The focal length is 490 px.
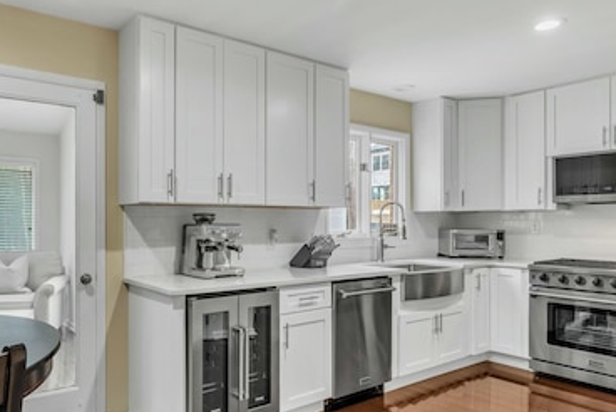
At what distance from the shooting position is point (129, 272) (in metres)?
2.97

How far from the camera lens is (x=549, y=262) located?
4.50m

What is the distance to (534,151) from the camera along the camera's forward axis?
479cm

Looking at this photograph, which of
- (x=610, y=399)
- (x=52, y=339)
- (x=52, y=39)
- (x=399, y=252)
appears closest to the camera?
(x=52, y=339)

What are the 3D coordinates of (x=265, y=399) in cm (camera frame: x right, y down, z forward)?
(-27, 117, 291)

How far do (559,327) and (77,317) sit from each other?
370 cm

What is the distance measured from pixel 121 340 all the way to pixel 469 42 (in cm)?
301

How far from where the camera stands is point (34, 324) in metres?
1.70

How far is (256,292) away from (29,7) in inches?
81.2

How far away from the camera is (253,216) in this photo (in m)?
3.70

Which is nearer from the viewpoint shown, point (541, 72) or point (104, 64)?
point (104, 64)

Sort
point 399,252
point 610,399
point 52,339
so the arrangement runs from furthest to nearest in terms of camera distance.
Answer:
1. point 399,252
2. point 610,399
3. point 52,339

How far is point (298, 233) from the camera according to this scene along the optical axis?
402cm

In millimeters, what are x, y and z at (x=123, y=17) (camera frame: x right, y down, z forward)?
(-1100, -1105, 2868)

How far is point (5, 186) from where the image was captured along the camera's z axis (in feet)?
8.24

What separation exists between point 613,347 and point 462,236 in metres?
1.57

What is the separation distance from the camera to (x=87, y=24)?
9.55ft

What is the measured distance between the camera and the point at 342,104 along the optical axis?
3.97 m

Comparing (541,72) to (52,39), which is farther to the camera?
(541,72)

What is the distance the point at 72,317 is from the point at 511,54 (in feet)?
11.4

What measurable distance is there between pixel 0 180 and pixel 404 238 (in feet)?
11.9

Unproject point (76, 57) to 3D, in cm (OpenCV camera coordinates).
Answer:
(-139, -88, 285)

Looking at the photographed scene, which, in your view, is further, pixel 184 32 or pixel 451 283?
pixel 451 283
